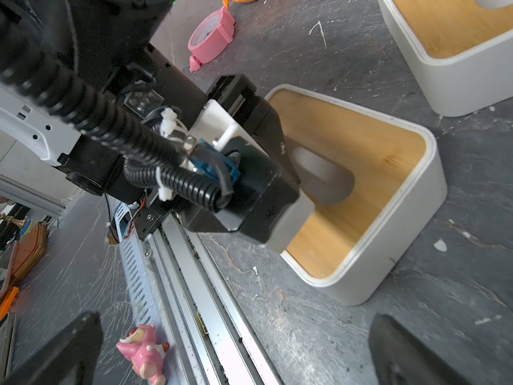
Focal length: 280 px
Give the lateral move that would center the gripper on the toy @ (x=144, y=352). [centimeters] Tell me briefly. Should be 9.5 centimetres left.
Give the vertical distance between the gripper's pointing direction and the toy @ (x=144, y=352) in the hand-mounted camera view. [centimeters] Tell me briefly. A correction of 18.6 centimetres down.
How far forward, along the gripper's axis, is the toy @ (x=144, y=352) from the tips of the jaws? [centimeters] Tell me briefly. Around 10.6 centimetres to go.
